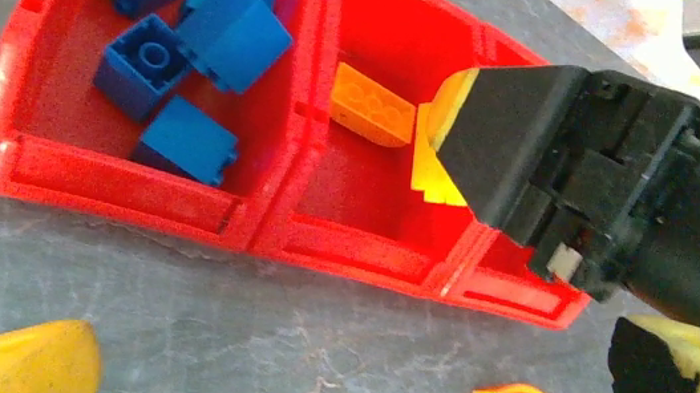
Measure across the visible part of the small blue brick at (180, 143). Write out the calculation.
Actual size: about 4.0 cm
Edge pixels: (150, 124), (222, 170)
Size in the image = sqrt((222 - 150)^2 + (170 - 124)^2) = 85 px
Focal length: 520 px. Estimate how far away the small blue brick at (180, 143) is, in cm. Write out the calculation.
Depth = focal length * actual size / size in the image = 520 * 4.0 / 85 = 24.5 cm
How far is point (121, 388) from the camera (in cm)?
23.0
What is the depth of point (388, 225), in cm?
34.5
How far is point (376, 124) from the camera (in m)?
0.339
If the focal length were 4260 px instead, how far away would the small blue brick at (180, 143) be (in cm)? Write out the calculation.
Depth = focal length * actual size / size in the image = 4260 * 4.0 / 85 = 200.5 cm
